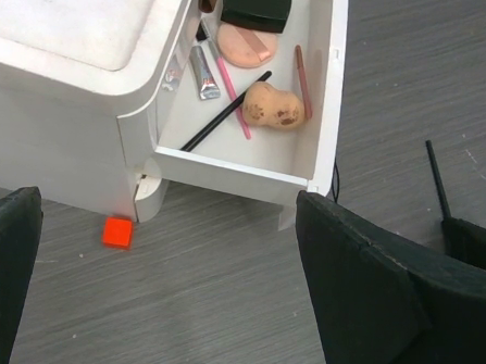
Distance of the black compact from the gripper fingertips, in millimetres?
346mm away.
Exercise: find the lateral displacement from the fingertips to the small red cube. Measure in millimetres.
Maybe 51mm to the left.
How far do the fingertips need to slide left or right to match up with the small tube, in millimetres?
29mm to the right, approximately.
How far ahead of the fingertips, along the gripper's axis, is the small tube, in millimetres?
244mm more.
